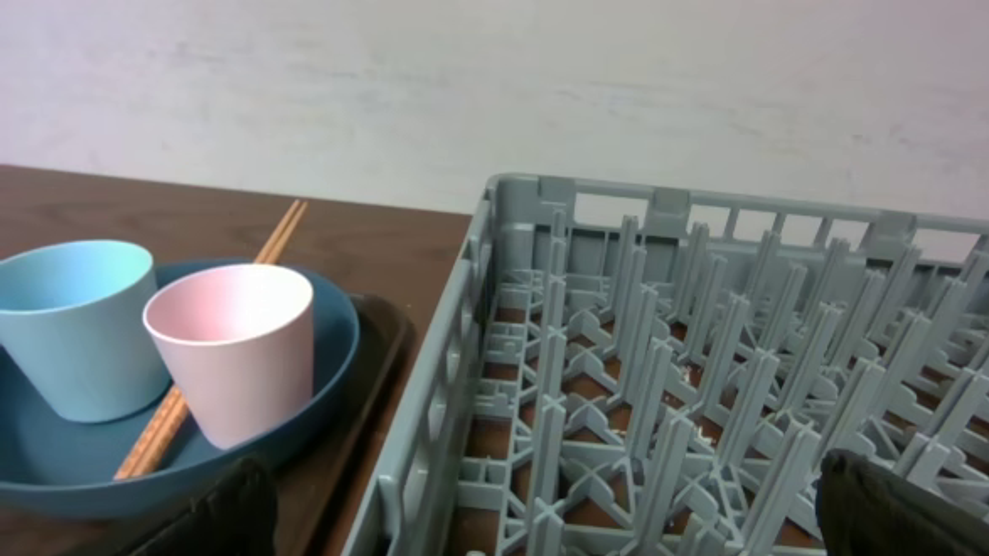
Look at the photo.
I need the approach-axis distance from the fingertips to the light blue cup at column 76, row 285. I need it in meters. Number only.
0.212

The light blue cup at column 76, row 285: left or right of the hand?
left

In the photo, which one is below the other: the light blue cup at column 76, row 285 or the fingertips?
the fingertips

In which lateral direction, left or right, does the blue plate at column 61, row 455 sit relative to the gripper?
left

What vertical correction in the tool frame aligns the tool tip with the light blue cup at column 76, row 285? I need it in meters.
down 0.050

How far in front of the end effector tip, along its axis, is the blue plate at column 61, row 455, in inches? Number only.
6.0

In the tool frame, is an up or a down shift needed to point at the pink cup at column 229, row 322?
down

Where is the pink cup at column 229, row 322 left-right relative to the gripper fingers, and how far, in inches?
left 6.8

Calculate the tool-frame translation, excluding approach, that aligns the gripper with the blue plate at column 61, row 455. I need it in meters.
left 0.250, down 0.122

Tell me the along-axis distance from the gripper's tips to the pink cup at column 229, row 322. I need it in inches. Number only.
7.9

